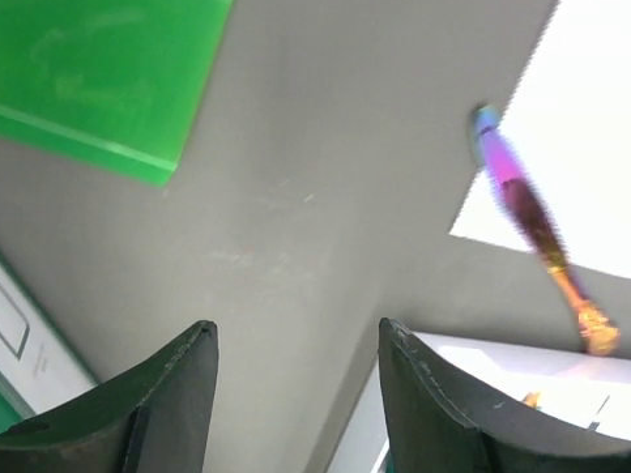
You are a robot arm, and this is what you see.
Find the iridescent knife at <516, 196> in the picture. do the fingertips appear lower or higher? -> lower
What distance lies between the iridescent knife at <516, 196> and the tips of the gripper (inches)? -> 7.2
